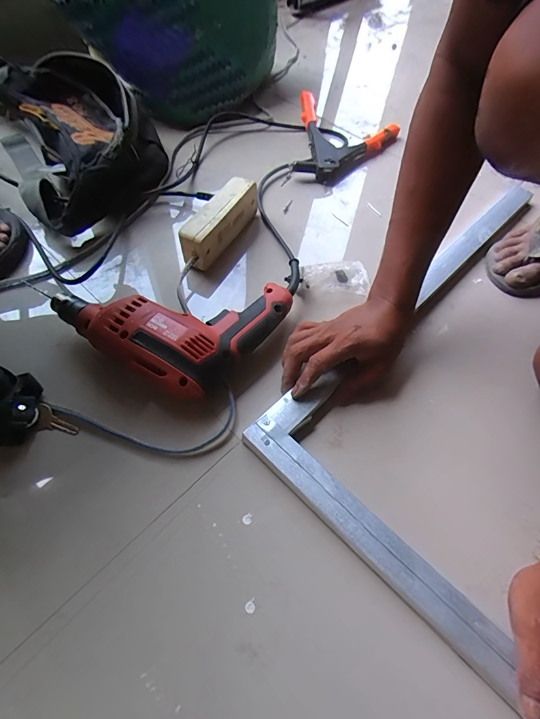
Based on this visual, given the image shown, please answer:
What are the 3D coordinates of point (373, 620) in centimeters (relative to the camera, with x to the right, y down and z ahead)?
(9.2, 23.2, 33.8)

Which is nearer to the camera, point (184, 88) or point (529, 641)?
point (529, 641)

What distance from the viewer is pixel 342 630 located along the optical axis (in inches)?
13.15

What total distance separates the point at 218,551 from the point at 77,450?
183mm

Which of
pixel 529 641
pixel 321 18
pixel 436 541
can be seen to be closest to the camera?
pixel 529 641

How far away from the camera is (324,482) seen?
0.37m

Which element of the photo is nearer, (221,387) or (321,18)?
(221,387)

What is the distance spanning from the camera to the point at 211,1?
694mm

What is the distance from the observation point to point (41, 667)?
0.30 m

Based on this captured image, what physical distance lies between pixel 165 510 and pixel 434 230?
0.41 meters

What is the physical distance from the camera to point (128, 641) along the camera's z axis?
0.31 m

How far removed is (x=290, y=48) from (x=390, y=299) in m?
1.06

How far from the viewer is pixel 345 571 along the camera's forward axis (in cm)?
35.5

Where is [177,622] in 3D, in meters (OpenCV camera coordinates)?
(-0.079, 0.225, 0.323)

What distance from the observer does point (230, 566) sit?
0.35 metres

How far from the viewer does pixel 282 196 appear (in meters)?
0.68

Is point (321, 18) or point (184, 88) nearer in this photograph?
point (184, 88)

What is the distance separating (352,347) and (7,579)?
0.39 meters

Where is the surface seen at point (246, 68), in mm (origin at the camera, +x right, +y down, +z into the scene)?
(-47, -581, 765)

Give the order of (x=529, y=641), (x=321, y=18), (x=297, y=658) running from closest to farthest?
1. (x=529, y=641)
2. (x=297, y=658)
3. (x=321, y=18)

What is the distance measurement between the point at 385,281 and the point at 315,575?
317 mm

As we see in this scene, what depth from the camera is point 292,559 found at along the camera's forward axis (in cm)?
35.7

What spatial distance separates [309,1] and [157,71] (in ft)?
2.74
